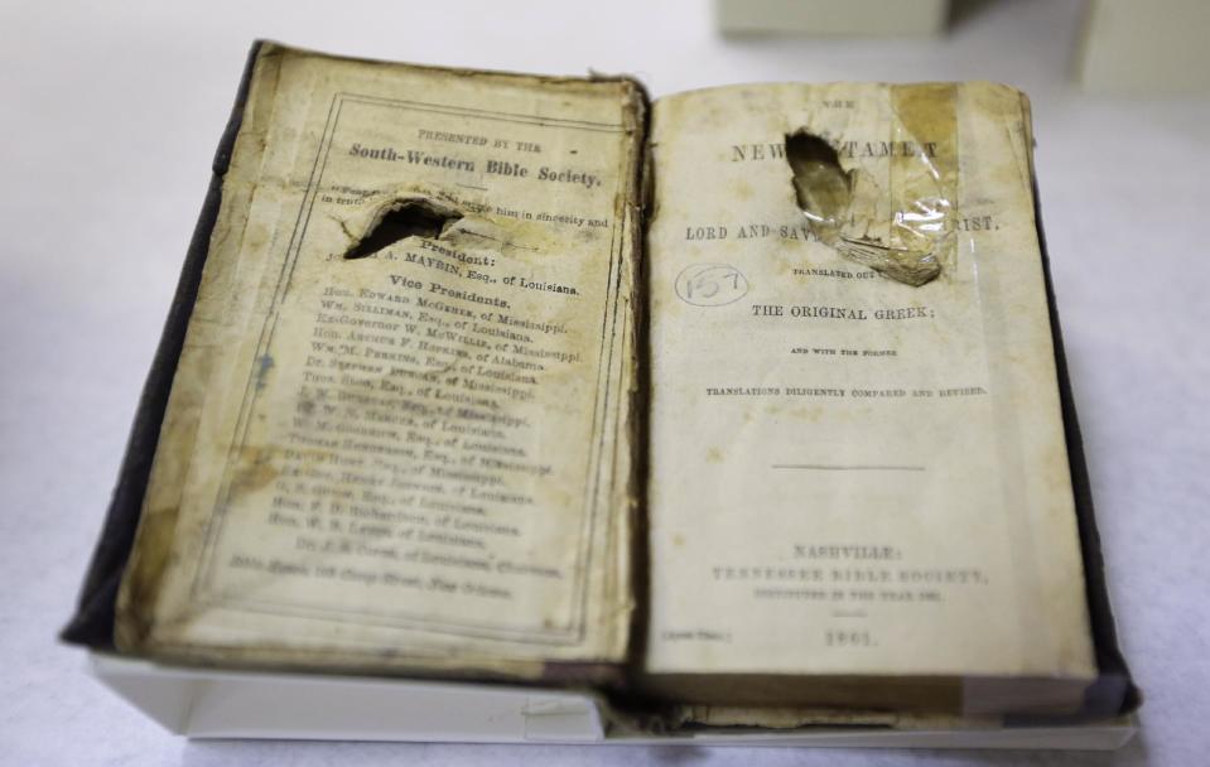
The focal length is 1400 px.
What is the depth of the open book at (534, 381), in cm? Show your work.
Edges: (59, 633), (1135, 700)
Real size ≈ 18.4 cm
Size in pixels = sqrt((1135 - 59)^2 + (700 - 633)^2) = 1078 px
Distance from the camera = focal length * real size / size in pixels = 1400 * 18.4 / 1078 = 23.9 cm
